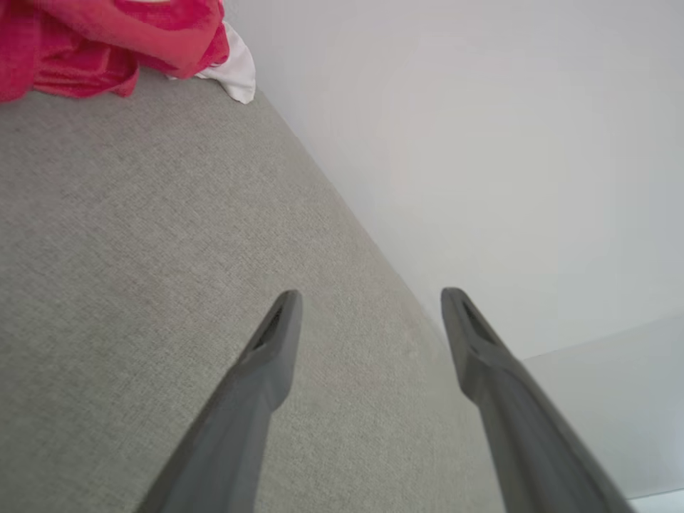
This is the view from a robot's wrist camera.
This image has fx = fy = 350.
Depth of pixel [346, 472] minus depth of pixel [0, 127]?
Roughly 3 inches farther from the camera.
Depth of pixel [183, 77] minus depth of pixel [36, 256]?
Roughly 4 inches farther from the camera.
Depth of pixel [382, 209] minus depth of pixel [610, 38]?
Roughly 8 inches farther from the camera.
Between pixel [610, 38] and pixel [382, 209], how far is it?
Straight line: 16 inches.
In this image, is pixel [279, 32] over 15 inches away from the camera? Return a boolean.
True
